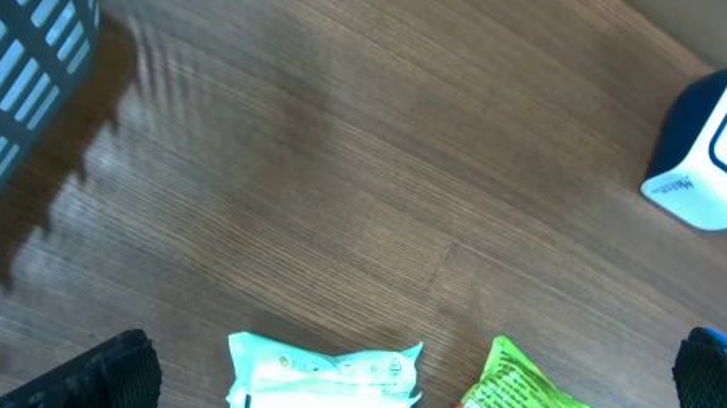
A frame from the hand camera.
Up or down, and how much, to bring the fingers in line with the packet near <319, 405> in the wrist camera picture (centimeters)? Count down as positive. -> 19.0
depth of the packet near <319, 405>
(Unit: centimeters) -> 31.2
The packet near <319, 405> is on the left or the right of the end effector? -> left
